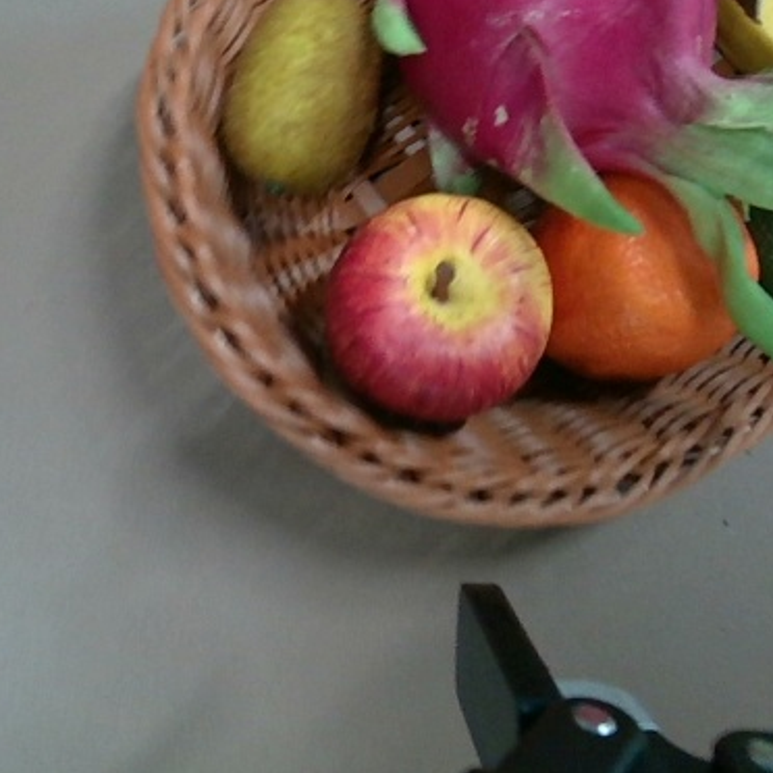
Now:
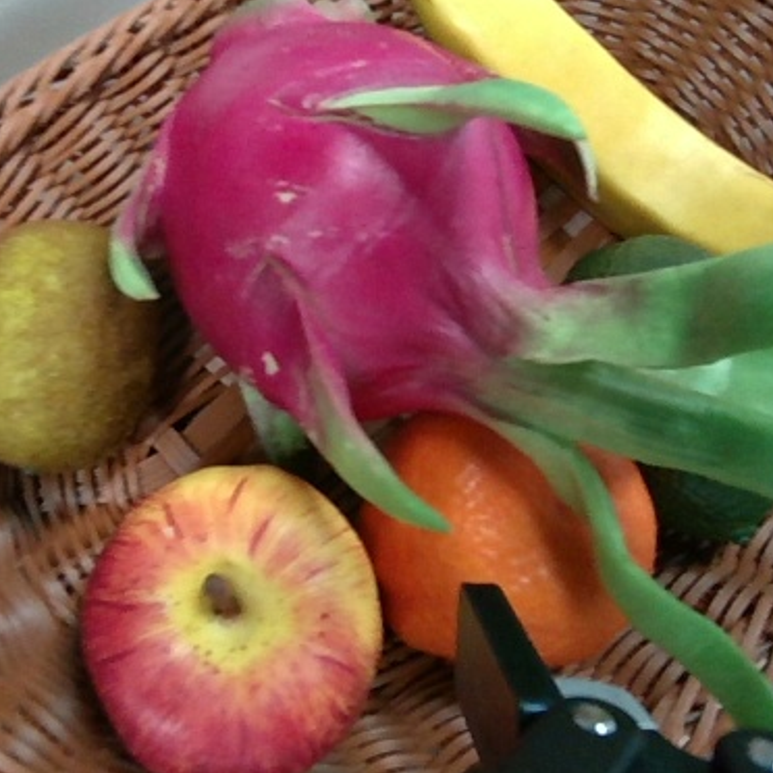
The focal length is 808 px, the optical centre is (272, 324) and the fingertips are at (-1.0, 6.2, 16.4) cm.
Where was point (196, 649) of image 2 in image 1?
[427, 312]
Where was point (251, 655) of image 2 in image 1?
[466, 320]
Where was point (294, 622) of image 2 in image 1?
[498, 302]
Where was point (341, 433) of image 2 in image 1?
[565, 162]
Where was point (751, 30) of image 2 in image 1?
out of view
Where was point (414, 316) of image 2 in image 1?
[622, 89]
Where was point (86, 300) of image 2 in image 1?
[351, 52]
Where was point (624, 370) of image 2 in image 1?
out of view
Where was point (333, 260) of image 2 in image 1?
[573, 36]
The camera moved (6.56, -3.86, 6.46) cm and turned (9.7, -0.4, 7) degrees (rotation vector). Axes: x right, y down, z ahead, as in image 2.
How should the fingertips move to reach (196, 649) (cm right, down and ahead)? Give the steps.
Same point in image 1: (427, 312)
Lens distortion: small
Without the rotation = (427, 312) rotated by (-9.7, 0.4, -7) degrees = (440, 430)
Disparity in x = 440 − 196 = 244 px
Pixels from centre = 440 − 272 = 168 px
Depth = (focal length × move right − pixels from centre × move ahead) ÷ disparity = (808 × 6.56 − 168 × 6.46) ÷ 244 = (5300.48 − 1085.28) ÷ 244 = 4215.2 ÷ 244 = 17.3 cm
Right of the camera = (x − centre x) × depth ÷ focal length = (196 − 272) × 17.3 ÷ 808 = -1.6 cm
Down from the camera = (y − centre y) × depth ÷ focal length = (649 − 324) × 17.3 ÷ 808 = 7.0 cm
From the fingertips = (right, down, depth) − fingertips = (-1.6, 7.0, 17.3) − (-1.0, 6.2, 16.4) = (-0.6, 0.8, 0.9) cm
Between the fingers? maybe
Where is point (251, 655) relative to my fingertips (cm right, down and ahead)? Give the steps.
Same point in image 1: (466, 320)
Lens distortion: small
Without the rotation = (466, 320) rotated by (-9.7, 0.4, -7) degrees = (481, 433)
Disparity in x = 481 − 251 = 230 px
Pixels from centre = 481 − 272 = 209 px
Depth = (focal length × move right − pixels from centre × move ahead) ÷ disparity = (808 × 6.56 − 209 × 6.46) ÷ 230 = (5300.48 − 1350.14) ÷ 230 = 3950.34 ÷ 230 = 17.2 cm
Right of the camera = (x − centre x) × depth ÷ focal length = (251 − 272) × 17.2 ÷ 808 = -0.4 cm
Down from the camera = (y − centre y) × depth ÷ focal length = (655 − 324) × 17.2 ÷ 808 = 7.0 cm
From the fingertips = (right, down, depth) − fingertips = (-0.4, 7.0, 17.2) − (-1.0, 6.2, 16.4) = (0.6, 0.8, 0.8) cm
Between the fingers? maybe
